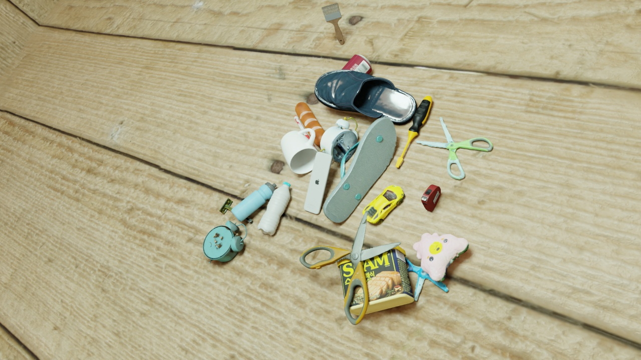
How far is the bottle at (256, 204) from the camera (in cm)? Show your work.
Edges: (235, 217), (275, 184)
Real span across the line of sight ≈ 13.1 cm
Span in the image = √((275 − 235)² + (217 − 184)²) = 52 px
Focal length ≈ 460 px
Depth = focal length × real span ÷ span in the image = 460 × 13.1 ÷ 52 = 115.9 cm
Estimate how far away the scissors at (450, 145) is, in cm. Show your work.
Edges: (420, 140), (460, 179)
Real span across the line of sight ≈ 12.5 cm
Span in the image = √((460 − 420)² + (179 − 140)²) = 56 px
Depth = focal length × real span ÷ span in the image = 460 × 12.5 ÷ 56 = 102.7 cm
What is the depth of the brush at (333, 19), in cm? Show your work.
Edges: (329, 4), (341, 44)
Real span across the line of sight ≈ 11.6 cm
Span in the image = √((341 − 329)² + (44 − 4)²) = 42 px
Depth = focal length × real span ÷ span in the image = 460 × 11.6 ÷ 42 = 127.0 cm
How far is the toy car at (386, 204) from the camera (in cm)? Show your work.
Edges: (366, 220), (401, 188)
Real span across the line of sight ≈ 10.6 cm
Span in the image = √((401 − 366)² + (220 − 188)²) = 47 px
Depth = focal length × real span ÷ span in the image = 460 × 10.6 ÷ 47 = 103.7 cm
